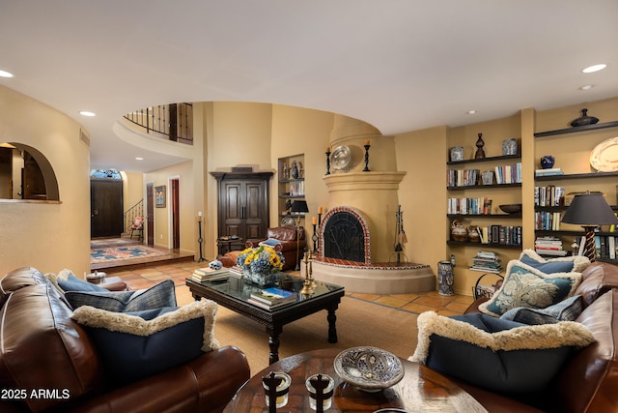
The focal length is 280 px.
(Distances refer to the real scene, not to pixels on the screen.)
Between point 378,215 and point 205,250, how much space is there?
439 centimetres

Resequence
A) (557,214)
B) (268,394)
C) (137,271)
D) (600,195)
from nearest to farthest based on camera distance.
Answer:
(268,394), (600,195), (557,214), (137,271)

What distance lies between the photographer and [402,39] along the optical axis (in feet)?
6.82

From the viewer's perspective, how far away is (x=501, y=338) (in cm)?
106

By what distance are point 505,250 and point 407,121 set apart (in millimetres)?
2328

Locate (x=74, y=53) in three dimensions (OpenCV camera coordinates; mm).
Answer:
(-1832, -1194, 2199)

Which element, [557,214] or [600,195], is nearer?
[600,195]

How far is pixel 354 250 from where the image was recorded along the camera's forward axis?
4801mm

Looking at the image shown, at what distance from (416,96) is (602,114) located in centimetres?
229

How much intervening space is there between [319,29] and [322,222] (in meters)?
3.67

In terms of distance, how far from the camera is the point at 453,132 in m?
4.38

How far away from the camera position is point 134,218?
10.7 meters

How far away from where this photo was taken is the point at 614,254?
10.5ft

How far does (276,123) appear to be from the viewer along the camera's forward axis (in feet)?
22.9

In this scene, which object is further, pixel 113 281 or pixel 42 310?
pixel 113 281

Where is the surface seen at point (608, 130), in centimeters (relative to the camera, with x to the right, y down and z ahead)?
(355, -90, 333)

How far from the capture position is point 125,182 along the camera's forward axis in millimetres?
11031

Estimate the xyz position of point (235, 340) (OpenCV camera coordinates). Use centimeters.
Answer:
(-72, 131, 274)

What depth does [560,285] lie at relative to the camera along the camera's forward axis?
6.15 ft

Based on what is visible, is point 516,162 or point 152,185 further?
point 152,185

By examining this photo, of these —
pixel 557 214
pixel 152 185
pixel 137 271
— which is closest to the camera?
pixel 557 214

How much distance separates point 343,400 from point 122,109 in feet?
12.8

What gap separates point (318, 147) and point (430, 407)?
18.2 feet
